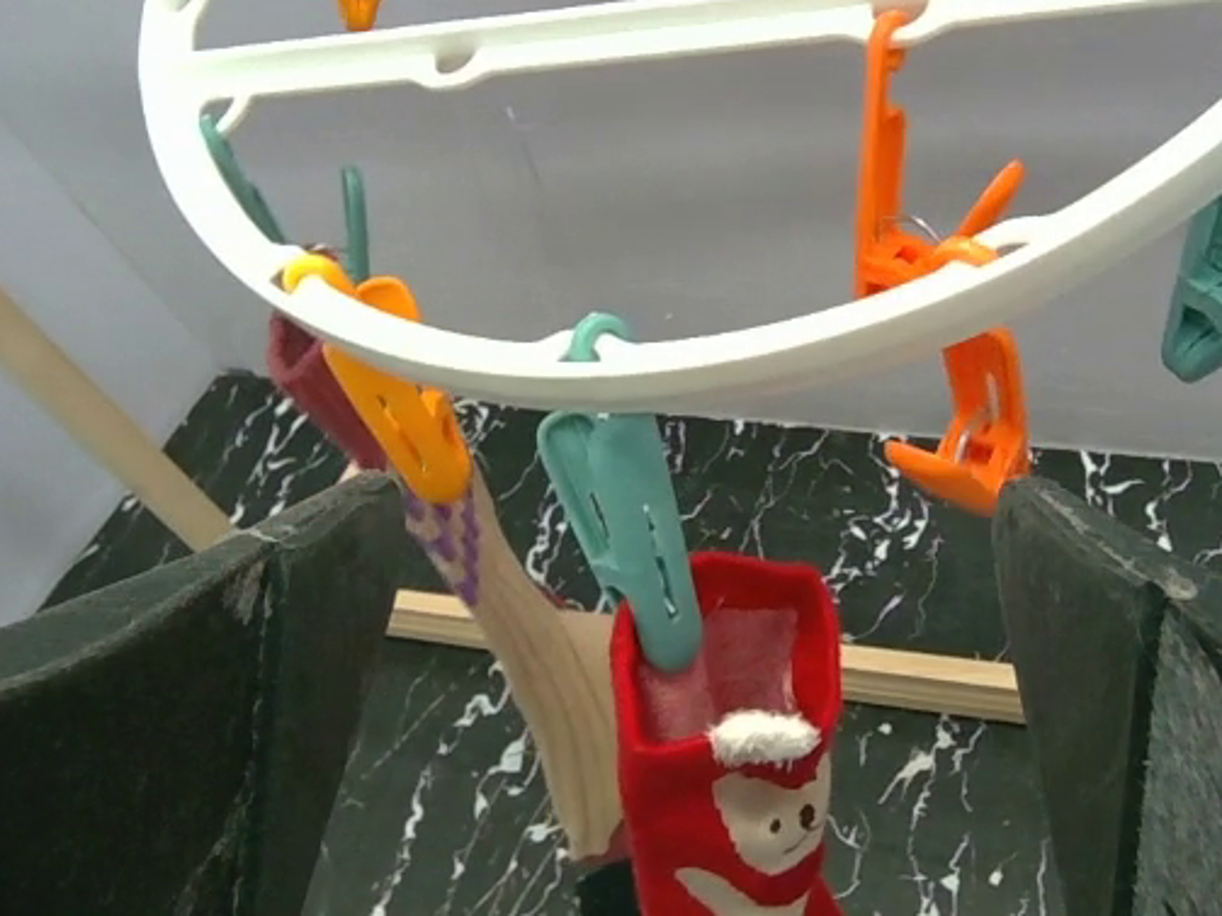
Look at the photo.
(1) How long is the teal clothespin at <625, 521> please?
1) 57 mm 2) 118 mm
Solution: 1) 57 mm
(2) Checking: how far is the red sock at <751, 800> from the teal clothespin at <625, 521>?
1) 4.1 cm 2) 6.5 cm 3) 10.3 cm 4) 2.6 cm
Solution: 2) 6.5 cm
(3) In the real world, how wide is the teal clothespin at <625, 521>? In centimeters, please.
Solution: 2.1 cm
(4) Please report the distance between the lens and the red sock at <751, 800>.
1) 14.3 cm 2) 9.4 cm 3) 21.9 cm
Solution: 3) 21.9 cm
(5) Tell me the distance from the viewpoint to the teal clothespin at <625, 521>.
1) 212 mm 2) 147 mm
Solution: 1) 212 mm
